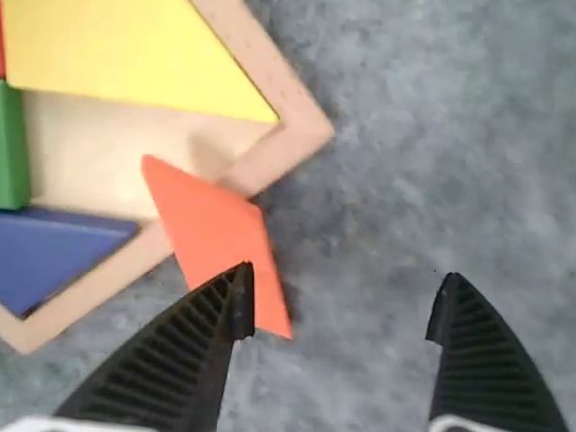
Measured in 3D, the distance from the surface at column 494, row 41 to the surface at column 256, row 99 is 6.4 centimetres.
The surface at column 72, row 36 appears at a camera distance of 11.4 centimetres.
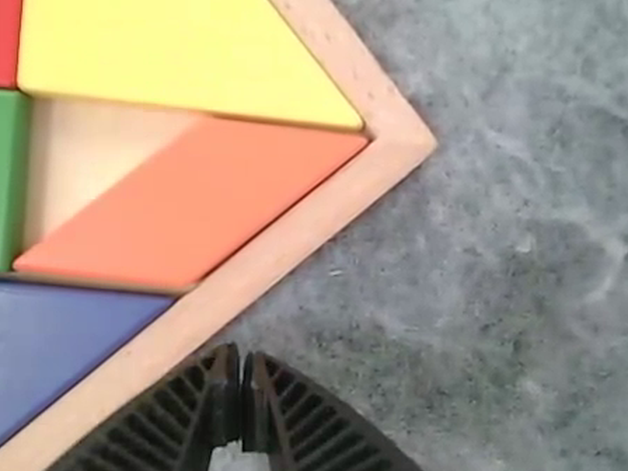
Measured in 3D, the distance from the surface at column 253, row 59 to the surface at column 467, row 181 is 5.4 centimetres.
The surface at column 39, row 418 appears at a camera distance of 12.5 centimetres.
